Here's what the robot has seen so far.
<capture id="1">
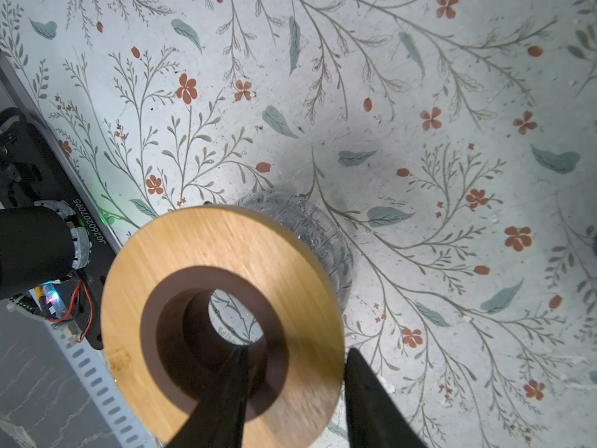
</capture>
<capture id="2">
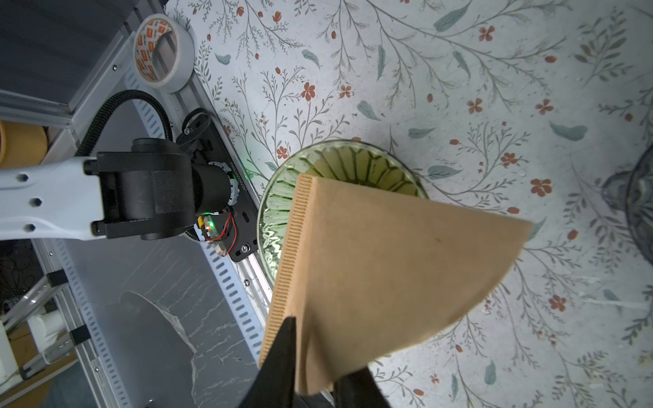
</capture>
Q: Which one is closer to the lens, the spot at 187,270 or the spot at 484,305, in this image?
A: The spot at 484,305.
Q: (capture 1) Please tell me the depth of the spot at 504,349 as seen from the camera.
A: 18.1 cm.
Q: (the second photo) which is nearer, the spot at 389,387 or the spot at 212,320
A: The spot at 389,387.
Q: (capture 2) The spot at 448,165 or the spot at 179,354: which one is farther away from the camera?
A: The spot at 179,354.
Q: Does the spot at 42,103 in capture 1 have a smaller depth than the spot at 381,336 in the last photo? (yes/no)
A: No.
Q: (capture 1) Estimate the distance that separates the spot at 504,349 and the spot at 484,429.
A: 6.3 cm.
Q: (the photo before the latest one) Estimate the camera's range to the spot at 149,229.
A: 8.9 cm.
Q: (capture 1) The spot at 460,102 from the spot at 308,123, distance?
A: 9.9 cm.
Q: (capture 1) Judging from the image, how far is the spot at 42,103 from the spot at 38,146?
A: 3.6 cm.
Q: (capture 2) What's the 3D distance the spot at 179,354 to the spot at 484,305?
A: 46.0 cm.
